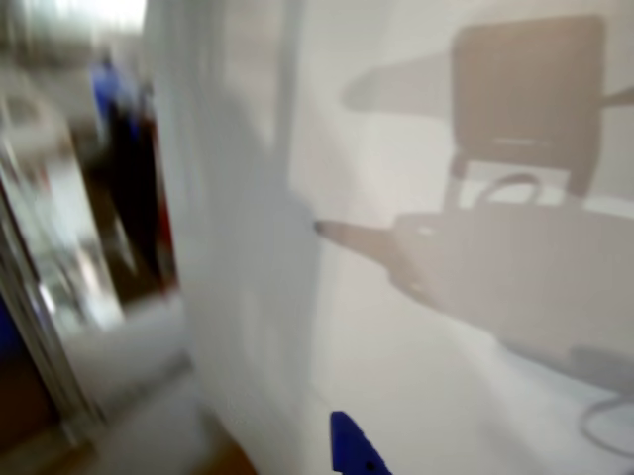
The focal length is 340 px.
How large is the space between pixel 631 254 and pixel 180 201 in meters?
0.370

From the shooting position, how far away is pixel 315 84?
0.591ft

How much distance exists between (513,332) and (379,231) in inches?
3.06

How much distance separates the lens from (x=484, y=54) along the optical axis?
12.1 centimetres

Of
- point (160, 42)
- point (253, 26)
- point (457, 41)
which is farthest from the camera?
point (160, 42)

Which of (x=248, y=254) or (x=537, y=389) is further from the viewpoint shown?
(x=248, y=254)

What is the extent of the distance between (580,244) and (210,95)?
243mm

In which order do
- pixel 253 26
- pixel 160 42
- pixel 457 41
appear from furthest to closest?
pixel 160 42 → pixel 253 26 → pixel 457 41

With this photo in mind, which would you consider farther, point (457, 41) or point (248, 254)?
point (248, 254)

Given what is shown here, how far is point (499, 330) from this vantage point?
0.158 metres

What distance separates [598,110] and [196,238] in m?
0.363

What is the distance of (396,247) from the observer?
18.3 cm

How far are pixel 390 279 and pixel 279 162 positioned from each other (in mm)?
104

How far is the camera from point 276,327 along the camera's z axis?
13.12 inches

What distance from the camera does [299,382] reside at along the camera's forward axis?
34.8 cm

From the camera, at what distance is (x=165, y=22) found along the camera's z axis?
0.854 ft

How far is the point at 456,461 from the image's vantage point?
0.221 m

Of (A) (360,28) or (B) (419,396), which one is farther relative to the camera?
(B) (419,396)

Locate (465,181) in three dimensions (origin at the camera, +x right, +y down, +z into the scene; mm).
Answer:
(62, -25, 143)

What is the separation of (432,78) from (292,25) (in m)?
0.084

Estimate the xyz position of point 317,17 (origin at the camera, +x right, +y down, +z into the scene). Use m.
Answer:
(0.001, -0.107, 0.164)

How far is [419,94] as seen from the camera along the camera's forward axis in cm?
14.3

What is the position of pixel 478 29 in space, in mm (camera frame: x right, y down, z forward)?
(57, -74, 119)
